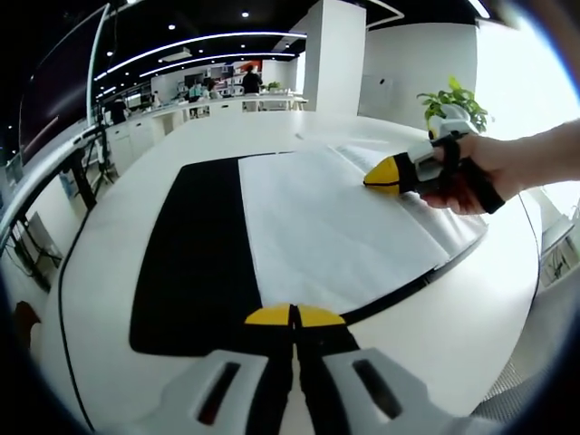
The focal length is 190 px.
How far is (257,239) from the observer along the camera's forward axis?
0.172 metres

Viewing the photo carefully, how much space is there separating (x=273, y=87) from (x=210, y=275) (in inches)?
221.50

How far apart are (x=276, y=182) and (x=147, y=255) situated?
0.186 metres

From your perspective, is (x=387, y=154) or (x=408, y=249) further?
(x=387, y=154)

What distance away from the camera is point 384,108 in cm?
263.8

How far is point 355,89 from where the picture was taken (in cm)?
242.1

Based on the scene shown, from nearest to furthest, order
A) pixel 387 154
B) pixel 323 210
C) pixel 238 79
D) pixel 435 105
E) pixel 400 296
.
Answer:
pixel 400 296 < pixel 323 210 < pixel 387 154 < pixel 435 105 < pixel 238 79

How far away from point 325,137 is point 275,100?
2075mm

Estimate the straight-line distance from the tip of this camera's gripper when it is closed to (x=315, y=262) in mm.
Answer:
46

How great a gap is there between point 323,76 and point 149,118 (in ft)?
7.976

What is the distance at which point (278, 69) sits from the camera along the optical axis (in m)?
5.177

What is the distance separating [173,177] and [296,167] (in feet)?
0.696

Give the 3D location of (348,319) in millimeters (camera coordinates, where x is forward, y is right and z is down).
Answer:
(116, 39, 71)

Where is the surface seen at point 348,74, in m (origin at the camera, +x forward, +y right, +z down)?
(2.235, 0.858, -2.188)

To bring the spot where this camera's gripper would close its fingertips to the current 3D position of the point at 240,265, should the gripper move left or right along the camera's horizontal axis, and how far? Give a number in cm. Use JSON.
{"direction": "left", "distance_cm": 4.6}

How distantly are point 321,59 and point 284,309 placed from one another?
3006 millimetres

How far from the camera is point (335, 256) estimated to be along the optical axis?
0.158m

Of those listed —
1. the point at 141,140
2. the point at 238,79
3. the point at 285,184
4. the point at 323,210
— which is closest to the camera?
the point at 323,210

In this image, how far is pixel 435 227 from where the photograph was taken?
182 millimetres

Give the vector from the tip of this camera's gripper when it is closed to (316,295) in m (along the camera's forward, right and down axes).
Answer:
(0.014, 0.014, -0.002)

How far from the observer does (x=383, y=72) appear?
2338 mm

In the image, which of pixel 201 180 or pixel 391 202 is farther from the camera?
pixel 201 180

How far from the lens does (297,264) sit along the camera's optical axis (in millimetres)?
152

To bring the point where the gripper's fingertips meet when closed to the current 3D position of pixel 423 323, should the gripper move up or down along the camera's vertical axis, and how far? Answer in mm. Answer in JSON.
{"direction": "down", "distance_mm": 25}

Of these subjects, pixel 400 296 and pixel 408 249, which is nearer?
pixel 400 296

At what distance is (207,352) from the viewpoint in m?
0.091

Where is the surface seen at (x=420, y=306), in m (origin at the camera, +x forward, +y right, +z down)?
(0.118, 0.106, 0.073)
